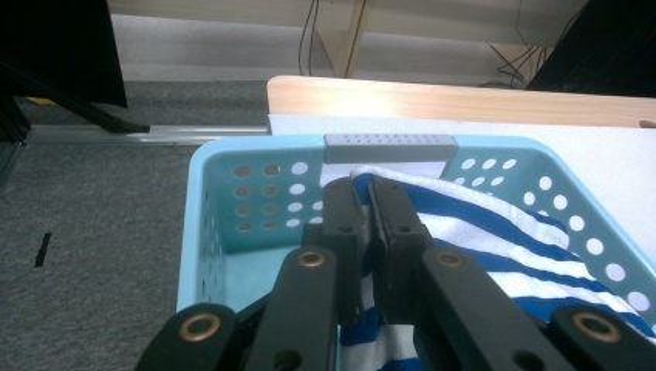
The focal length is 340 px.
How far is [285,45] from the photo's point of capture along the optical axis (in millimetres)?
1620

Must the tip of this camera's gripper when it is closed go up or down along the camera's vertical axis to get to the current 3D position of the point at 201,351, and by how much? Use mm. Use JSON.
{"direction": "down", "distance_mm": 18}

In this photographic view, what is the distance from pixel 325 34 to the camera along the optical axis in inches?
65.24

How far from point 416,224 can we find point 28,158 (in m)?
1.291

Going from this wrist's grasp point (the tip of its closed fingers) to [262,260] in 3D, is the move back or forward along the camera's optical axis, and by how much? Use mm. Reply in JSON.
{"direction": "forward", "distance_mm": 106}

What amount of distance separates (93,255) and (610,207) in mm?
1033

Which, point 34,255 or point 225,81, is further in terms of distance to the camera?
point 225,81

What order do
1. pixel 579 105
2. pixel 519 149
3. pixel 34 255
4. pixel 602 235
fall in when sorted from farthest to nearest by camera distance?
1. pixel 34 255
2. pixel 579 105
3. pixel 519 149
4. pixel 602 235

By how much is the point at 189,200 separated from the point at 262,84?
4.461 feet

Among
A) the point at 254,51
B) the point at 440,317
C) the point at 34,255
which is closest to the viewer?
the point at 440,317

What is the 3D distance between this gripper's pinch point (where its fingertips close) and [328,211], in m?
0.025

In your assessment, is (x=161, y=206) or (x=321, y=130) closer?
(x=321, y=130)

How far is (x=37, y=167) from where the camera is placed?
977 millimetres

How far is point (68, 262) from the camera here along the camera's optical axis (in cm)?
83.1

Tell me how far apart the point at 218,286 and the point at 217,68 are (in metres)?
1.422

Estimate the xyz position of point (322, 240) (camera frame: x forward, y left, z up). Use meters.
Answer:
(0.080, 0.001, -0.013)

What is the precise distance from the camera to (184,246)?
0.417 feet

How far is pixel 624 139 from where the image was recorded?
0.403 metres

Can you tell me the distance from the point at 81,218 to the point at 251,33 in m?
1.144

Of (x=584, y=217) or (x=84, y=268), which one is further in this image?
(x=84, y=268)

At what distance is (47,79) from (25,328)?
0.655 m

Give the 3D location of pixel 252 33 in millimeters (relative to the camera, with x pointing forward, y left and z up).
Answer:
(1634, 369, 742)

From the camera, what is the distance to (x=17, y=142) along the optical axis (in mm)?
1012

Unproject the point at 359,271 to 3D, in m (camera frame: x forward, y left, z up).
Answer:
(0.081, -0.008, -0.021)

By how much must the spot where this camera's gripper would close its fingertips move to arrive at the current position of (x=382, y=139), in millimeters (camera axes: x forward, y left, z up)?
(74, -21, 33)

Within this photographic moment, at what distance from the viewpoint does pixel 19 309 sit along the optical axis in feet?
2.461

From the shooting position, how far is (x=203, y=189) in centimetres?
15.1
